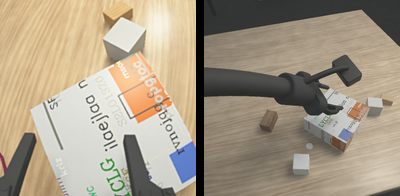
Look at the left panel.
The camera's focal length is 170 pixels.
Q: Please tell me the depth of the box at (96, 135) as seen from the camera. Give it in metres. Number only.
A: 0.179
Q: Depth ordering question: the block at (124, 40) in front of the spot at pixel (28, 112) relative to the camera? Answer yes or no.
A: Yes.
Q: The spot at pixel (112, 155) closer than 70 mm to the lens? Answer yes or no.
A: No.
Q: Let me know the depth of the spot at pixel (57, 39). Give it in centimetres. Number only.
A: 30.2
